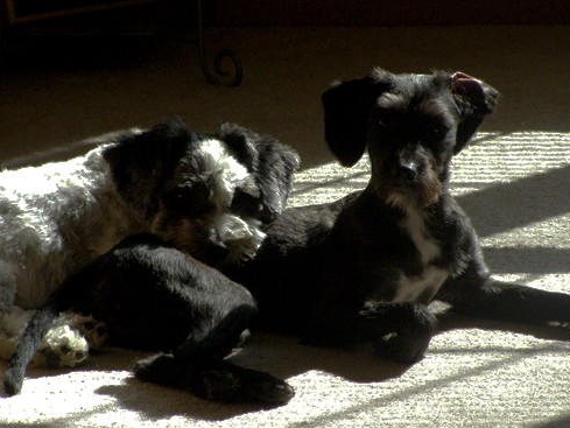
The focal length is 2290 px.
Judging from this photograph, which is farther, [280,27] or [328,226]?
[280,27]

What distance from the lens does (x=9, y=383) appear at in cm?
500

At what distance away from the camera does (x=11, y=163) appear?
8159 millimetres

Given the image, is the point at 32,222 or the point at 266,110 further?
the point at 266,110

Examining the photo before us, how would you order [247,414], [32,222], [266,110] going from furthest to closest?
[266,110] → [32,222] → [247,414]

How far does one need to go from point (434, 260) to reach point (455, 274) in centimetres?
12

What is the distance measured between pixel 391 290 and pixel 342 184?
7.05ft

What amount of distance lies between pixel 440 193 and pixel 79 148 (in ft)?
10.2

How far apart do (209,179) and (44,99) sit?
415 cm

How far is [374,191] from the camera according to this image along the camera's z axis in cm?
560

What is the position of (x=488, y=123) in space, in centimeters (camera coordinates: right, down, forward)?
(81, -36, 910)

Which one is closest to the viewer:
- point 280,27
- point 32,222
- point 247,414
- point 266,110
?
point 247,414

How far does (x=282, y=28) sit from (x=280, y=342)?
6.47 meters

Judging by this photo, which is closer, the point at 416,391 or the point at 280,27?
the point at 416,391

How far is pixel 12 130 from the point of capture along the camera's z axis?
9025mm

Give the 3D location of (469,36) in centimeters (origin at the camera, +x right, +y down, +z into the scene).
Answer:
(94, -90, 1165)

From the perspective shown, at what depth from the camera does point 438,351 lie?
216 inches

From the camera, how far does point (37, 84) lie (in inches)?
404

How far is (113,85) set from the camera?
33.4ft

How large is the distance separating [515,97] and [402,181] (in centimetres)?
453

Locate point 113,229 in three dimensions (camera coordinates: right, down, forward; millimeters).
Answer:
(-460, 41, 6154)

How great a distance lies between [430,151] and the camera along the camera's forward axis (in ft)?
18.0

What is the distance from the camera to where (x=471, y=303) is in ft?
19.4
